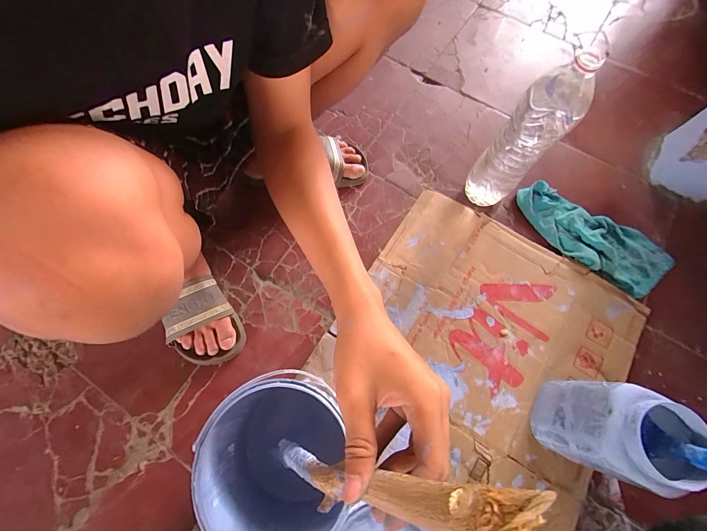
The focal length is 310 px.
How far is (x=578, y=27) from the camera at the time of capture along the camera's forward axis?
88.3 cm

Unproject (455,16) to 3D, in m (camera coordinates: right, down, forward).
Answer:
(0.293, -0.714, 0.888)

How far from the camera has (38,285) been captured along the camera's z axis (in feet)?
0.501

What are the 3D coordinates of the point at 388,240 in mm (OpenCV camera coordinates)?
(73, -51, 639)

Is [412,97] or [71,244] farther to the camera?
[412,97]

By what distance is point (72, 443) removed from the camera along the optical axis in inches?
20.23

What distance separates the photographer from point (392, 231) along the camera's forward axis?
64.6cm

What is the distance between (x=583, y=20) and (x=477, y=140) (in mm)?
587

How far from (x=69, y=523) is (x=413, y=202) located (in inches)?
31.58

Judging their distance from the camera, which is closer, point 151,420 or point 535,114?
point 535,114

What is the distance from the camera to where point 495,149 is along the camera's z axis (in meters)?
0.549

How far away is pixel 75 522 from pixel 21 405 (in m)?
0.215

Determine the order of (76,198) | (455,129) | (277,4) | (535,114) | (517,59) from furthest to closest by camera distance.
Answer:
1. (517,59)
2. (455,129)
3. (535,114)
4. (277,4)
5. (76,198)

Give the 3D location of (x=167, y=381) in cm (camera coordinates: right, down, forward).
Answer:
(-32.7, 20.5, 54.4)

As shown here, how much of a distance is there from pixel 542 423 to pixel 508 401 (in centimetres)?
6.0

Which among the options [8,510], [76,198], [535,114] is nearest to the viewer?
[76,198]

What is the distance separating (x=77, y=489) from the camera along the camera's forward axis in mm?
491

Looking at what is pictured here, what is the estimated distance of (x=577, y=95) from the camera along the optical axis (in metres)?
0.421

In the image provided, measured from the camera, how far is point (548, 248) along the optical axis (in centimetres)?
63.4

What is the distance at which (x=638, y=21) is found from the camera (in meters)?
0.923

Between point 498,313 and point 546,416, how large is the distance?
7.11 inches

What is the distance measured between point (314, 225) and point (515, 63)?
2.900 feet

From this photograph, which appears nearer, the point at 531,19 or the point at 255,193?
the point at 255,193
